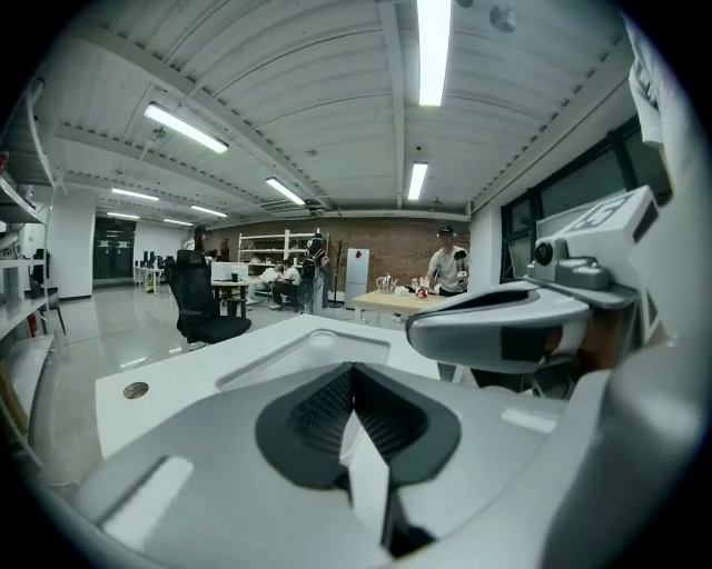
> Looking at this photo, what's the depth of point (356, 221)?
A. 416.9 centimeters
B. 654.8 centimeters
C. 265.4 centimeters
A
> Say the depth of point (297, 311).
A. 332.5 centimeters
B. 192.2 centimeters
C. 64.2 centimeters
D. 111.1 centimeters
A
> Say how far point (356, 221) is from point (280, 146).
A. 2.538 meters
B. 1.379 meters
A
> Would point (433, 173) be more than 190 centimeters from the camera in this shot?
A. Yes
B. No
A
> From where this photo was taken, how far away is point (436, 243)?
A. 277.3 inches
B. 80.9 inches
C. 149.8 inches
C
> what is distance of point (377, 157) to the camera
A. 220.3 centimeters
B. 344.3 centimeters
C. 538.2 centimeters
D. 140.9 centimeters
A
